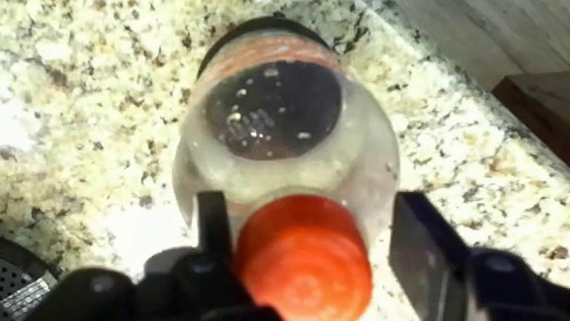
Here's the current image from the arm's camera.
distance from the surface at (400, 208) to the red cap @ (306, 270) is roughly 4.0 cm
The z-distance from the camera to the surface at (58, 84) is 34.4 cm.
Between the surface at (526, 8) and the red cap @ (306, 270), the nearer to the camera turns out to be the red cap @ (306, 270).
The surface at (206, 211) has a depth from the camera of 15.2 cm.
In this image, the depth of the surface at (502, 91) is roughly 123.9 cm.
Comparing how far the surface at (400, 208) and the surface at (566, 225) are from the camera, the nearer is the surface at (400, 208).
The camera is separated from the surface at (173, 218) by 37.2 cm.
